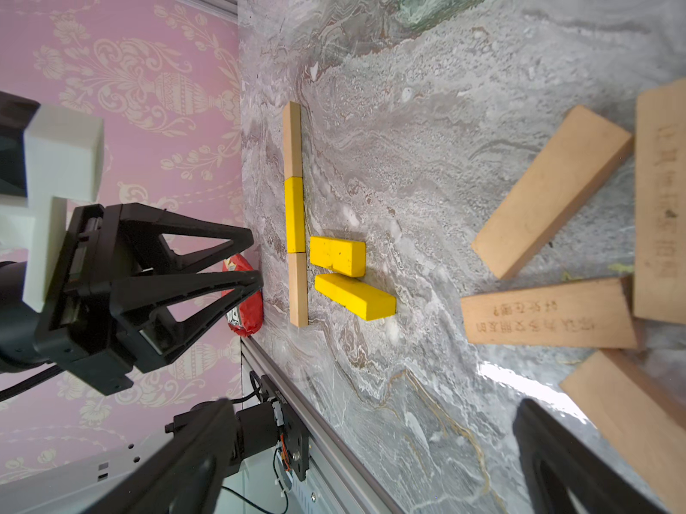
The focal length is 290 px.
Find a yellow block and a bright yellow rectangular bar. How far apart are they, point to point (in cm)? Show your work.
Yellow block: at (372, 304), depth ≈ 22.0 cm
Bright yellow rectangular bar: at (295, 211), depth ≈ 37.0 cm
Gap in the image plane ≈ 13.0 cm
Depth gap = 37.0 - 22.0 = 15.0 cm
Distance = sqrt(gap in the image plane^2 + depth gap^2) = sqrt(13.0^2 + 15.0^2) = 19.8 cm
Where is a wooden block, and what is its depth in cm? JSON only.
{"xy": [586, 150], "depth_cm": 11.5}
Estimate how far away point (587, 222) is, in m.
0.127
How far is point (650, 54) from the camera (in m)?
0.109
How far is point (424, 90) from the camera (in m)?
0.202
